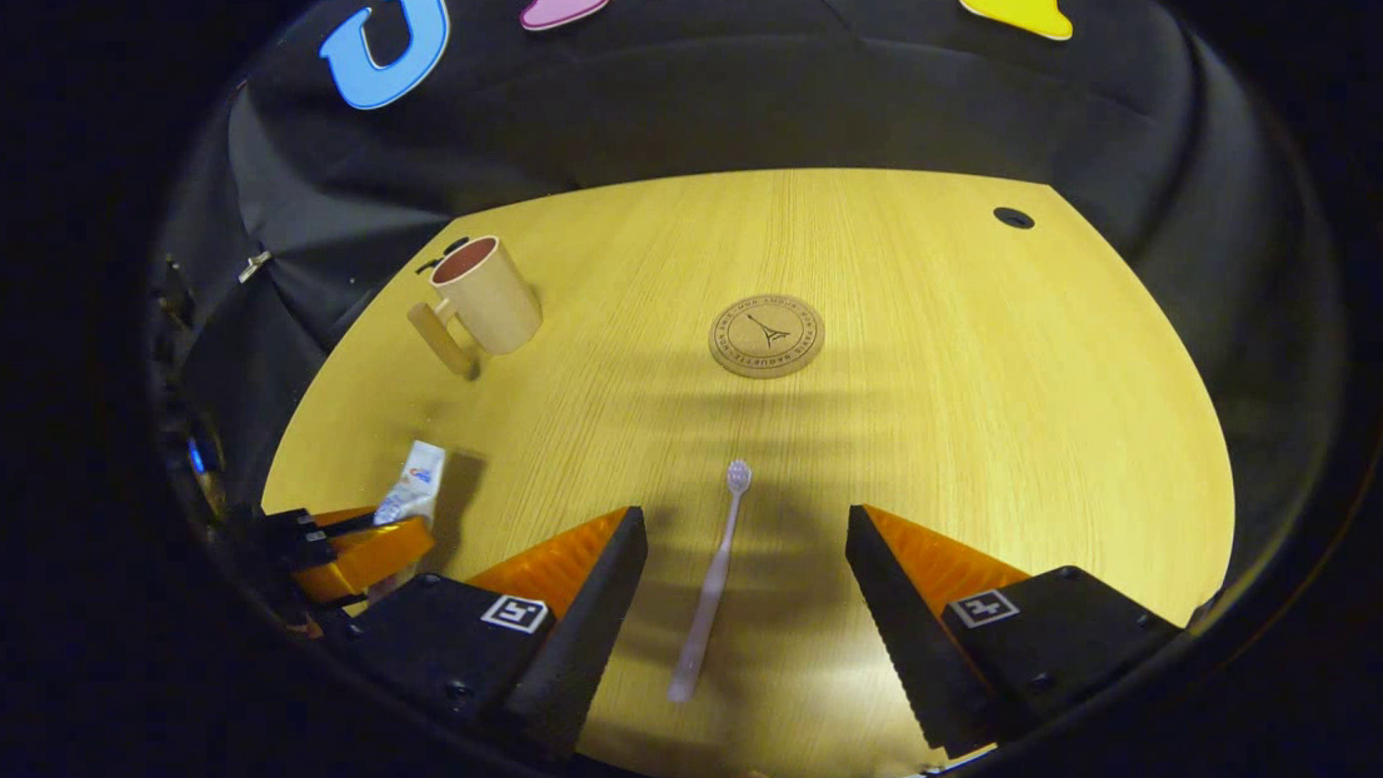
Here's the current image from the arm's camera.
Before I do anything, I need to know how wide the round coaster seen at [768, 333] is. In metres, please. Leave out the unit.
0.092
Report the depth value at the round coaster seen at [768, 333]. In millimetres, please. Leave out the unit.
324
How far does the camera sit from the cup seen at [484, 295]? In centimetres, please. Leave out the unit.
30.5
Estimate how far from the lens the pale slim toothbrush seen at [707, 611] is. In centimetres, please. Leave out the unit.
17.7
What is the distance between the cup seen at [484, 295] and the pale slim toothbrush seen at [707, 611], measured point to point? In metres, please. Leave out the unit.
0.323
